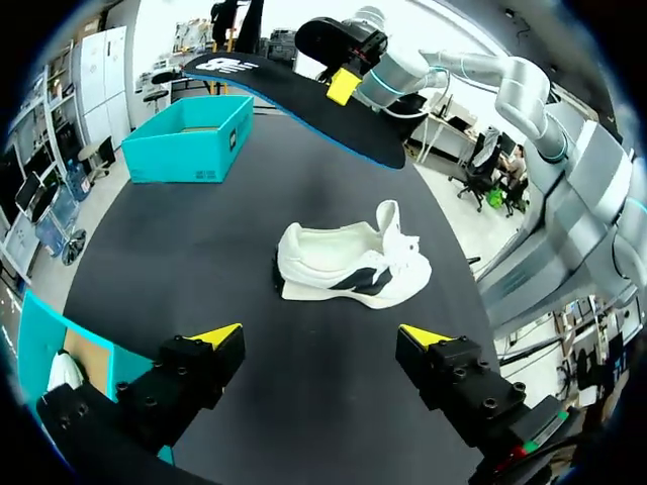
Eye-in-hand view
distance from camera to the shoe at (354, 265)? (in cm) Leave out the unit.
=> 29.2
Can you measure the shoe at (354, 265) to the insole at (294, 96)? (in cm) Leave out the unit.
=> 22.1
Depth to the insole at (294, 96), please. (in cm) Leave out the unit.
=> 14.9
What's the depth to the spot at (438, 181)? (in cm) Leave out the unit.
=> 254.1
Is the spot at (226, 128) nearer to the point the photo was taken from than the spot at (315, 68)?
=> yes
Between the spot at (182, 120) and the spot at (330, 291), which is nearer the lens?
=> spot at (330, 291)
Tell me the distance between the spot at (315, 68) and the spot at (291, 350). (in cm) Leave out the unit.
=> 317.1
Quick one: depth of the spot at (270, 328)? (in cm) Leave out the unit.
=> 29.9
